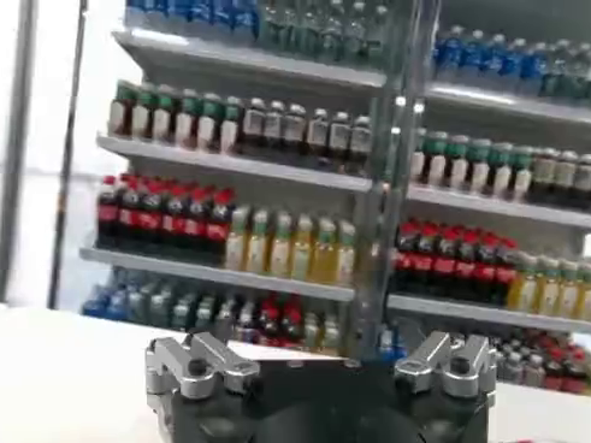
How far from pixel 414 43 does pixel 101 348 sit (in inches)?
46.03

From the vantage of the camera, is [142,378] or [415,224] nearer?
[142,378]

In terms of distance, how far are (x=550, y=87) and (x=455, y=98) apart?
330mm

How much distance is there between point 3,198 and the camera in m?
1.902

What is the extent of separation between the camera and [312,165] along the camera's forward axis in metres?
1.330

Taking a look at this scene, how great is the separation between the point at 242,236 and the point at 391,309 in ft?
2.158

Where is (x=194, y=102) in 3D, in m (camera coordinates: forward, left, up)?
(1.343, 0.342, 0.400)

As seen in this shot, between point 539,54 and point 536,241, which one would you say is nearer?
point 539,54

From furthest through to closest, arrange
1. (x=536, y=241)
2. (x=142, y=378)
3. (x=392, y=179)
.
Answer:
(x=536, y=241) > (x=392, y=179) > (x=142, y=378)

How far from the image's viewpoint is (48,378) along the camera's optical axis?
0.417m

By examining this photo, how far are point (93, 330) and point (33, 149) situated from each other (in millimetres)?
1808

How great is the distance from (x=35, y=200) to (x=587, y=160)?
2.366 metres

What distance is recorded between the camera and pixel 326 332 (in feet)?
4.342

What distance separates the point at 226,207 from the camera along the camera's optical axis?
4.316 feet

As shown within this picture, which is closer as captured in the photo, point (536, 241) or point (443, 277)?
point (443, 277)

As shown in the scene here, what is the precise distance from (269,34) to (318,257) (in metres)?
0.767

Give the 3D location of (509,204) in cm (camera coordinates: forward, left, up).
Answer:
(130.8, -70.5, 5.7)

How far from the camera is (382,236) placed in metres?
1.204

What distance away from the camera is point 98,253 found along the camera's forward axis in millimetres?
1258

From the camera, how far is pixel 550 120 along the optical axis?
1.384 m

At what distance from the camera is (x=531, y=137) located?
1.587 meters

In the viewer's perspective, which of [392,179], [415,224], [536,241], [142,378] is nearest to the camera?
[142,378]

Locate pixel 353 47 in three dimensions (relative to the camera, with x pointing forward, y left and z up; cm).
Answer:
(134.8, -19.5, 58.8)
